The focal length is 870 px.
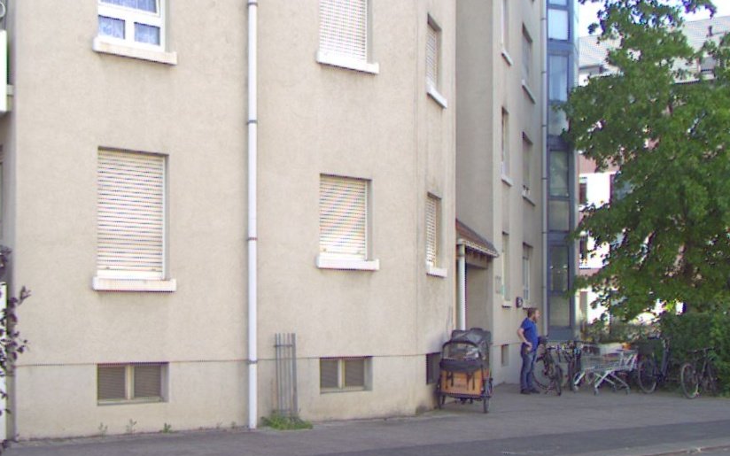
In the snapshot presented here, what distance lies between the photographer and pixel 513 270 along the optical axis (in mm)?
23119

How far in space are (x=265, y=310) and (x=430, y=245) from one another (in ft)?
14.5

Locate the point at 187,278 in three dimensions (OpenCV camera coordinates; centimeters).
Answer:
(-226, 60, 1093)

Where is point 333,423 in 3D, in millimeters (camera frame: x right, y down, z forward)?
(-409, 2404, 11140)

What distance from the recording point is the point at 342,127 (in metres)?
12.9

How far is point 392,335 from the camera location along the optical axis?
1327cm

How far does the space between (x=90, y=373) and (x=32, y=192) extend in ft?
7.22

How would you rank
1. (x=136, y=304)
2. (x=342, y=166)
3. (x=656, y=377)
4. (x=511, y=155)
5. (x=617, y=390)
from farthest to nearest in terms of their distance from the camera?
1. (x=511, y=155)
2. (x=656, y=377)
3. (x=617, y=390)
4. (x=342, y=166)
5. (x=136, y=304)

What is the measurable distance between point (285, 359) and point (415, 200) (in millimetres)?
3604

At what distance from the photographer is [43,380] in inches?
377

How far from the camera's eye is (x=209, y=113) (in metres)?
11.4

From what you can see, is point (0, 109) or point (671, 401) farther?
point (671, 401)

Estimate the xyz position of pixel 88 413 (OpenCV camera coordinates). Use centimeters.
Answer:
(-327, 210, 988)

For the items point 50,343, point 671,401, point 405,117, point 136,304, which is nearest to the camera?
point 50,343

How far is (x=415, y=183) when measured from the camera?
46.5 feet

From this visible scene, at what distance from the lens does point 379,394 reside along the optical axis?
42.8 ft

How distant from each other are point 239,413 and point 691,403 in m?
8.38

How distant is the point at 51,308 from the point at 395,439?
4218 mm

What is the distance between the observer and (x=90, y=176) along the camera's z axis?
1028cm

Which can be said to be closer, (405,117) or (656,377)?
(405,117)

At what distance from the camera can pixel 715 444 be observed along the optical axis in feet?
36.6

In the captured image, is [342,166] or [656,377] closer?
[342,166]

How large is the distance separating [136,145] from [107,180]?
58cm
